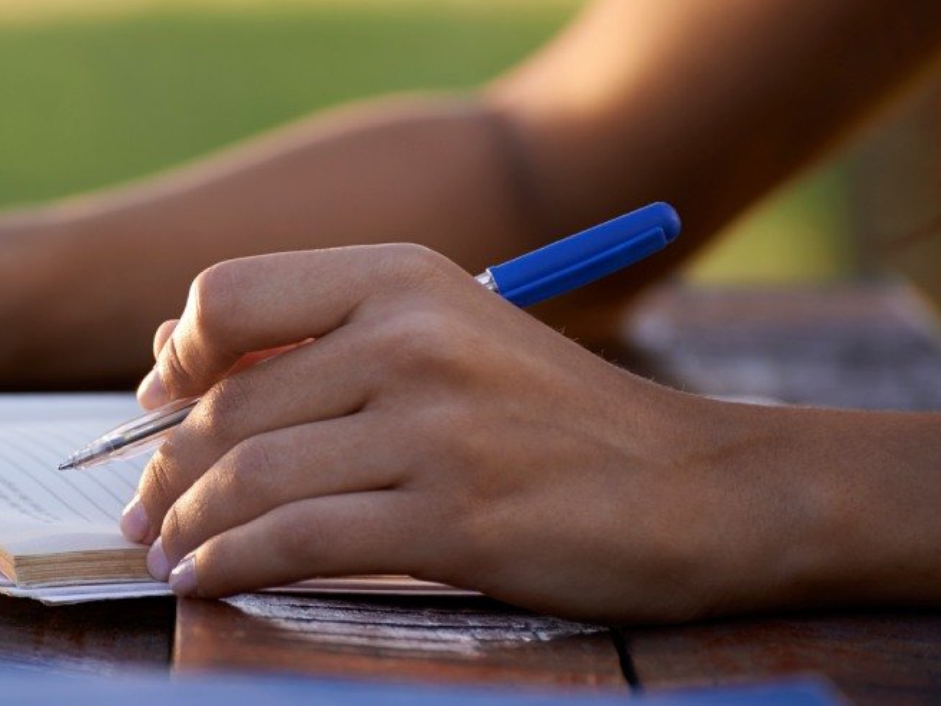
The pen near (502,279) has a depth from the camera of 68.0 cm.
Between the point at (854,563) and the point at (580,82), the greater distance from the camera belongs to the point at (580,82).
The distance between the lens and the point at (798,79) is 89.7 cm.
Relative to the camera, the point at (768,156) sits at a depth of 91.9 cm.
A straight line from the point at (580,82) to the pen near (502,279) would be 26.3 cm long.
